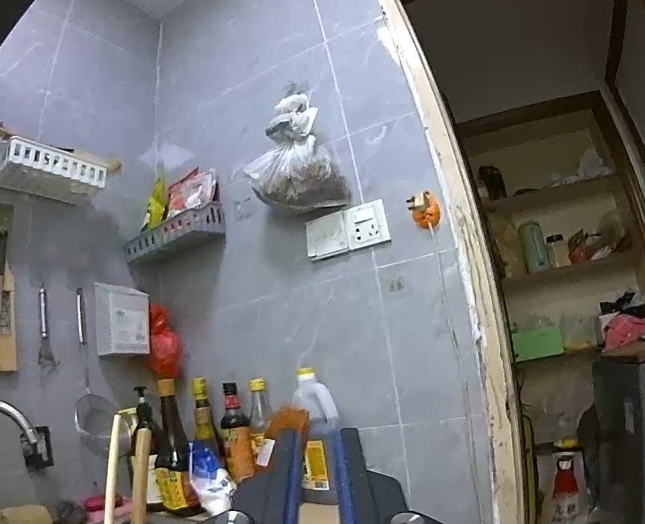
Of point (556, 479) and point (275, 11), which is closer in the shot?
point (275, 11)

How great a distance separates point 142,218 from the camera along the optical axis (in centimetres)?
107.3

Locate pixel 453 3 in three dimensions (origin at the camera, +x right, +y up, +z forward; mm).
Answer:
(502, 1031, 1371)

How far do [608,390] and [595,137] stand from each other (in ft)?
4.432

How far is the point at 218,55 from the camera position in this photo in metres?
1.132

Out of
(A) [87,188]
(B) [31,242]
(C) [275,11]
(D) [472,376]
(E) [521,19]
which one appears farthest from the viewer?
(E) [521,19]

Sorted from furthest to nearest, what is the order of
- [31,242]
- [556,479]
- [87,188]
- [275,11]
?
[556,479] > [275,11] > [87,188] > [31,242]

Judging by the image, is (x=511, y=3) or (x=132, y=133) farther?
(x=511, y=3)

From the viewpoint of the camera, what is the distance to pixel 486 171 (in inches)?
78.39

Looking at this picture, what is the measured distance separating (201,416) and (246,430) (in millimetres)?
99

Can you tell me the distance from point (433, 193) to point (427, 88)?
0.811 ft

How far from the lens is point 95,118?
0.993m

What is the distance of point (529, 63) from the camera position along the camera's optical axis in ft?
5.673

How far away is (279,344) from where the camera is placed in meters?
0.865

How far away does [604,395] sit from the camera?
112.9cm

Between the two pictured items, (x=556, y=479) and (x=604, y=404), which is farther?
(x=556, y=479)

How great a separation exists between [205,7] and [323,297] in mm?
1110

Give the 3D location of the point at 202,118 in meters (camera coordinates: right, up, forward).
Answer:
(-0.328, 0.410, 1.104)

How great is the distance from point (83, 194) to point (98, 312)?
271 mm

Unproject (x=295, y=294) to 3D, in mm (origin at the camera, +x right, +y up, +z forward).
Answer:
(-55, -66, 871)

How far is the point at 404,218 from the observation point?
795 mm

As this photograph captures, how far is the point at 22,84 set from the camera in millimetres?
787

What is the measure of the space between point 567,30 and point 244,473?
206.9 centimetres
